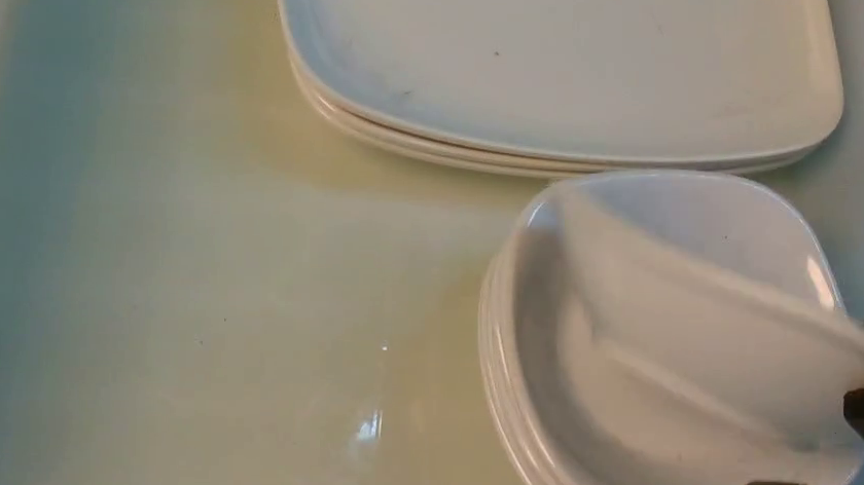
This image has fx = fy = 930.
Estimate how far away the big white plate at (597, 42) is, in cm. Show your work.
True size ≈ 22.9 cm
Opposite edges: (289, 43), (832, 43)
Size in the image = 832 − 289 = 543 px
Depth = focal length × true size ÷ size in the image = 930 × 22.9 ÷ 543 = 39.2 cm
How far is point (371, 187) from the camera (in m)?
0.37
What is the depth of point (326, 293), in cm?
35.0
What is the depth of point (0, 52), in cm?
35.6
